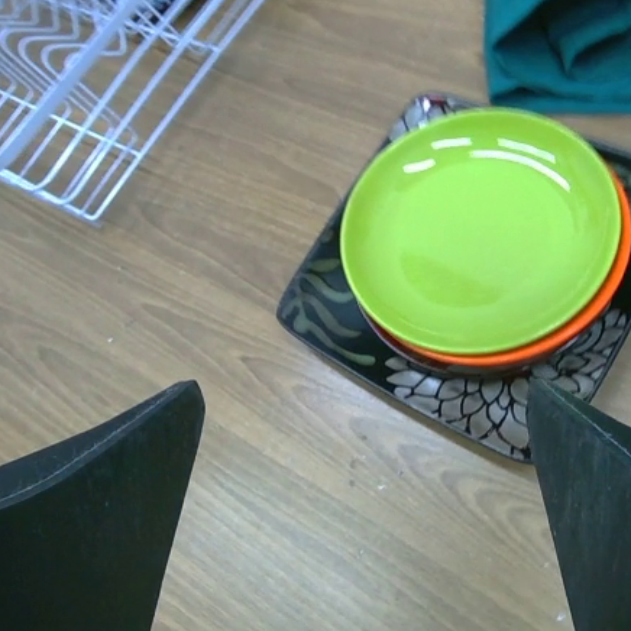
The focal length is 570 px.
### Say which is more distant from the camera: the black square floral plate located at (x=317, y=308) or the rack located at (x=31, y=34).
rack

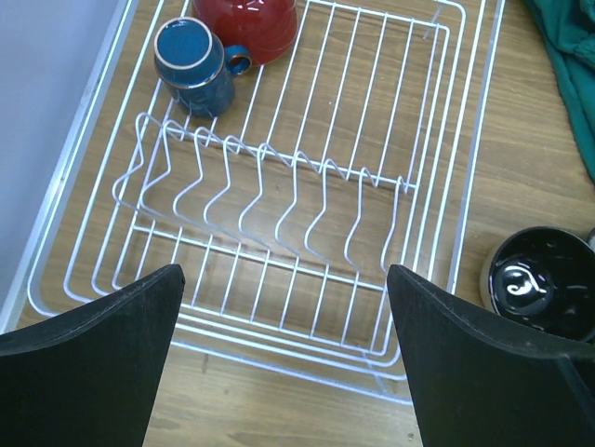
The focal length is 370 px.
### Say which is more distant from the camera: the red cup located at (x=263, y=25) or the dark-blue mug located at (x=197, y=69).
red cup

